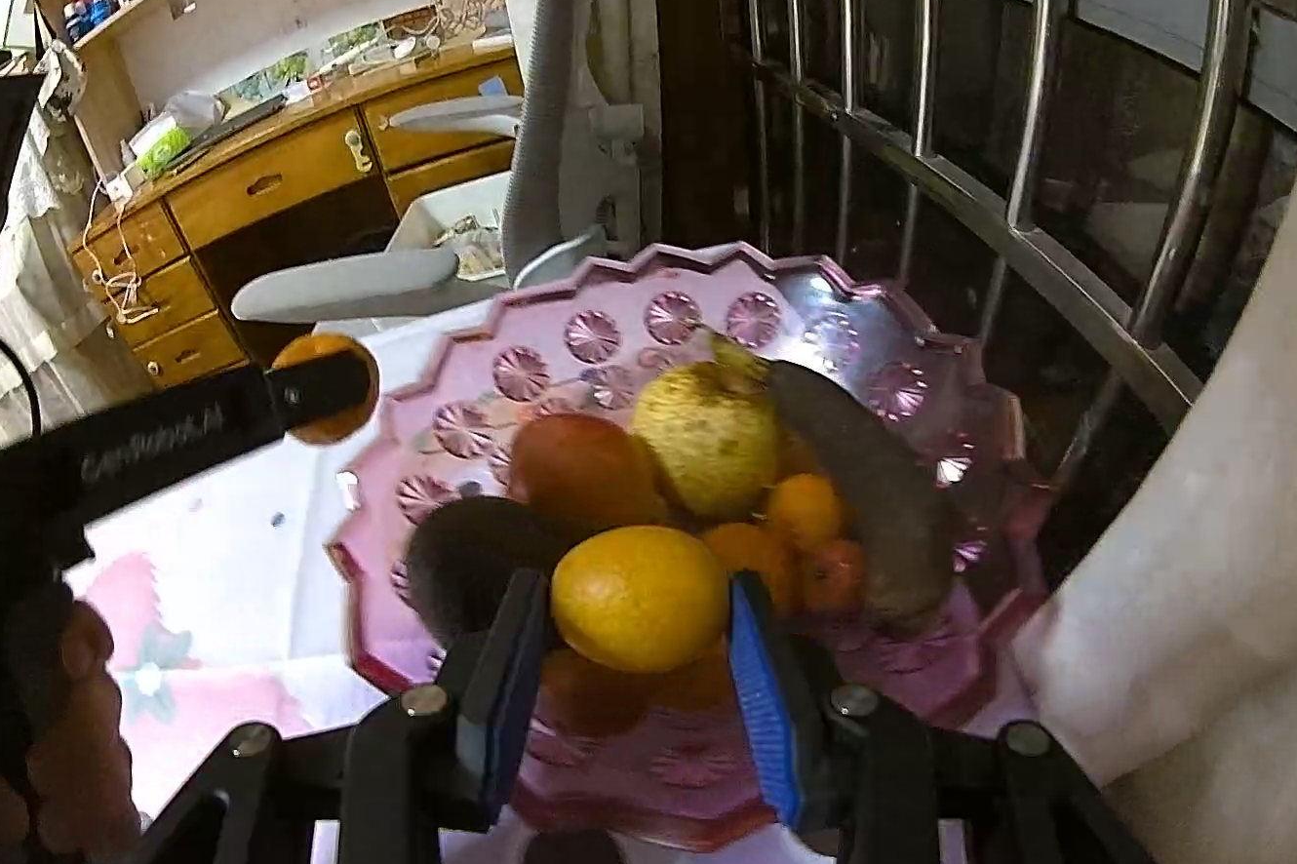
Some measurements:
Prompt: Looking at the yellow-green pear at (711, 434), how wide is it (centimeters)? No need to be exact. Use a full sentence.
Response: Edge to edge, the yellow-green pear at (711, 434) spans 6 centimeters.

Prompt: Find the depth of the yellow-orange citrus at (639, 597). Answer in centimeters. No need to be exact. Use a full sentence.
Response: The camera sees the yellow-orange citrus at (639, 597) at a depth of 11 centimeters.

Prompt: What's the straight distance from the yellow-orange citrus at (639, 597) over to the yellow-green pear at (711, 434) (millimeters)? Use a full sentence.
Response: The Euclidean distance from the yellow-orange citrus at (639, 597) to the yellow-green pear at (711, 434) measures 131 millimeters.

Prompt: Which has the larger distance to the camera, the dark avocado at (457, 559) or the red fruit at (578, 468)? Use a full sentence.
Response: Between the red fruit at (578, 468) and the dark avocado at (457, 559), the one that lies farther from the camera is the red fruit.

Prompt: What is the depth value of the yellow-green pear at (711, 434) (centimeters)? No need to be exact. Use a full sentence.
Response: The yellow-green pear at (711, 434) appears at a camera distance of 23 centimeters.

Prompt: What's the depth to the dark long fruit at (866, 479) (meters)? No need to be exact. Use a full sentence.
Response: The z-distance from the camera to the dark long fruit at (866, 479) is 0.22 meters.

